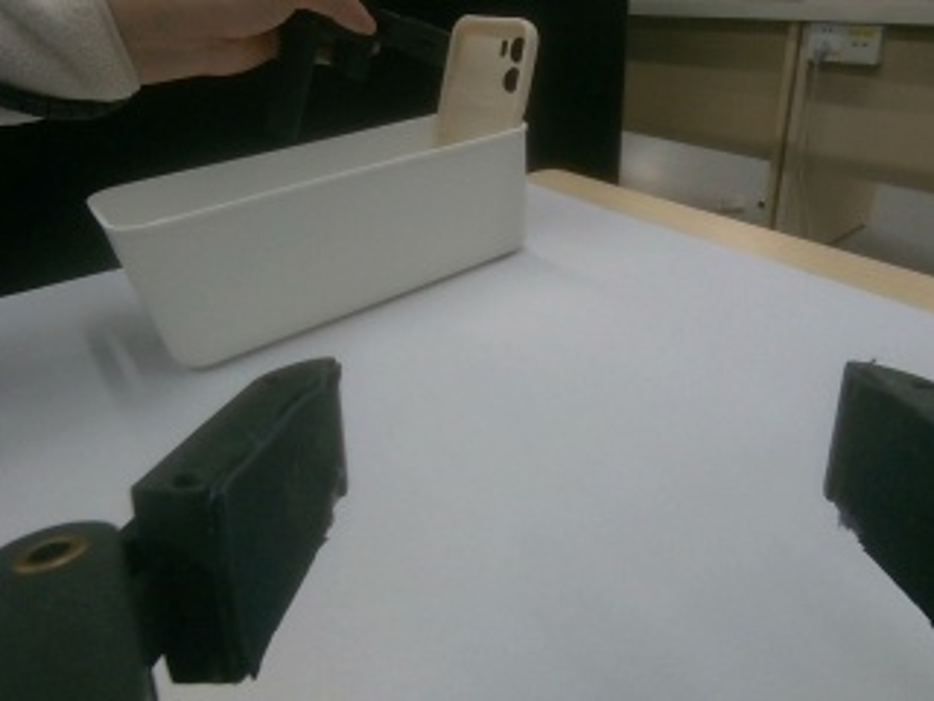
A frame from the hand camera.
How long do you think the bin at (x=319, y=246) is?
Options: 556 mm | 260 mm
260 mm
